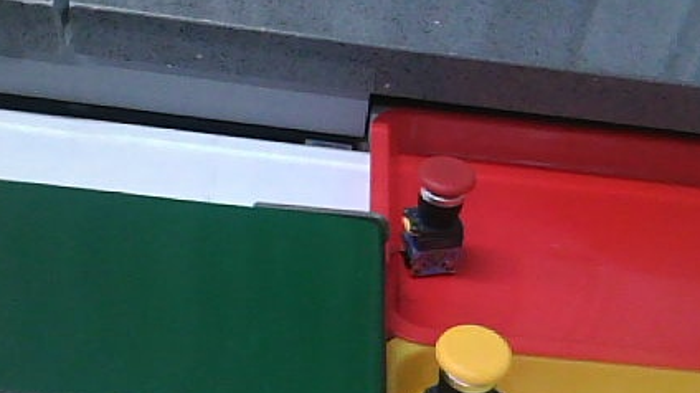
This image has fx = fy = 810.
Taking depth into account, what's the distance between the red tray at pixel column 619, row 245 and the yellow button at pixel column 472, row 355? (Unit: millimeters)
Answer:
244 millimeters
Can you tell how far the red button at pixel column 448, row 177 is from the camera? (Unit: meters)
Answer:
0.499 meters
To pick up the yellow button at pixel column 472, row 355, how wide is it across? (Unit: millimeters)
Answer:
36 millimeters
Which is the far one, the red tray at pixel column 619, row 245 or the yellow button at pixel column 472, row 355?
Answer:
the red tray
